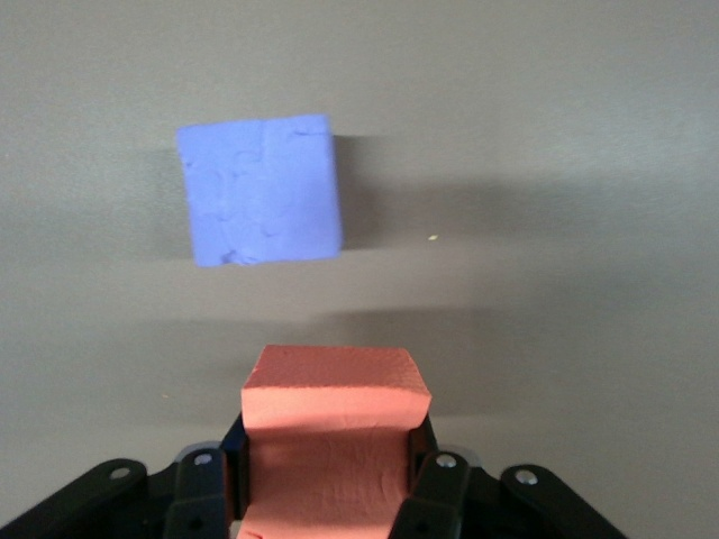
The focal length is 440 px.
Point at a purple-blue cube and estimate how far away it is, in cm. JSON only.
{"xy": [261, 180], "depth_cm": 17.7}
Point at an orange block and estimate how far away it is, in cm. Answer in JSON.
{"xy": [330, 412], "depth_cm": 13.5}
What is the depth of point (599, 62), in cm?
22.6
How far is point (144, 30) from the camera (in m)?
0.220
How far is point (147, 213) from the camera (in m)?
0.237
